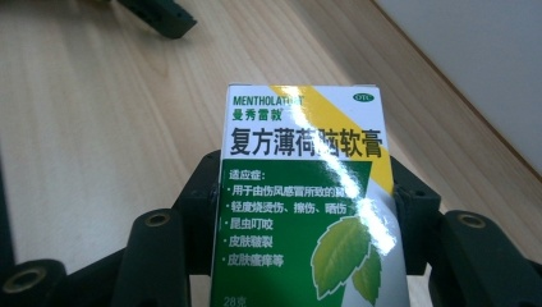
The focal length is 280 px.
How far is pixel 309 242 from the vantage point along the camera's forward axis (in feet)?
0.212

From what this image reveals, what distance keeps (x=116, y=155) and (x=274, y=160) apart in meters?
0.121

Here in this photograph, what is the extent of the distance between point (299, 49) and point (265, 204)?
14.5 cm

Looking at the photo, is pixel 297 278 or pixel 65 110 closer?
pixel 297 278

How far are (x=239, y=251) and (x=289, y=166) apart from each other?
0.024 m

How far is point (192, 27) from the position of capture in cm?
19.4

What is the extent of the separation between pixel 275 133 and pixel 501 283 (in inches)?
2.14

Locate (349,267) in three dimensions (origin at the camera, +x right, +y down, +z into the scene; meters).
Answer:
(0.018, 0.026, 0.063)

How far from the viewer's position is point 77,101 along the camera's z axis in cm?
16.9

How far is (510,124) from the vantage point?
0.156 metres

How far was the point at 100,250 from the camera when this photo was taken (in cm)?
13.6

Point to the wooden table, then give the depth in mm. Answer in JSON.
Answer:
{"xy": [96, 128], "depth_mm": 162}

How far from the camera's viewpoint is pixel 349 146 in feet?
0.236

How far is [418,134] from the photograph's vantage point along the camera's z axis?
0.160 metres

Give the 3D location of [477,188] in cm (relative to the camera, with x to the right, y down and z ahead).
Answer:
(11.1, 1.8, 14.8)

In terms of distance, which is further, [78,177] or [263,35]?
[263,35]

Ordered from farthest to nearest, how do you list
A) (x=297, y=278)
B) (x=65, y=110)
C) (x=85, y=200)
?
1. (x=65, y=110)
2. (x=85, y=200)
3. (x=297, y=278)

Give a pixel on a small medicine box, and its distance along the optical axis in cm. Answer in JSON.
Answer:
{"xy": [301, 192], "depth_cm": 6.8}

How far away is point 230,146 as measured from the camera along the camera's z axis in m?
0.073
